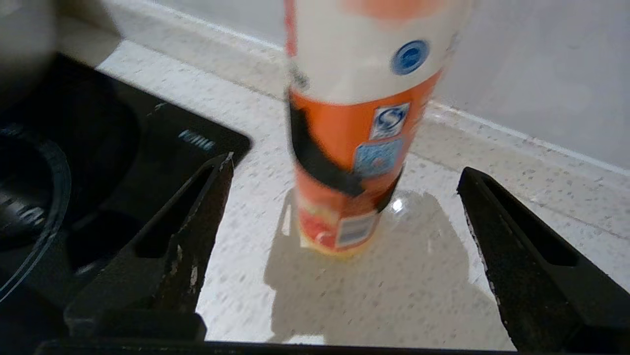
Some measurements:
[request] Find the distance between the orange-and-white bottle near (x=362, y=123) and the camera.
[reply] The distance between the lens and the orange-and-white bottle near (x=362, y=123) is 104 mm.
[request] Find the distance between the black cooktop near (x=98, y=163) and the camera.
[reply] The distance between the lens and the black cooktop near (x=98, y=163) is 229 mm.
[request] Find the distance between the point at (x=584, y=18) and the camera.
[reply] The distance between the lens and the point at (x=584, y=18) is 182 mm.
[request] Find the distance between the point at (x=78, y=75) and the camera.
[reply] The distance between the lens and the point at (x=78, y=75) is 282 mm.
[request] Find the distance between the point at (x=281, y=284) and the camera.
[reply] The distance between the lens and the point at (x=281, y=284) is 187 mm.
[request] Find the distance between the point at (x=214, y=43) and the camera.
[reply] The distance between the lens and the point at (x=214, y=43) is 282 mm.
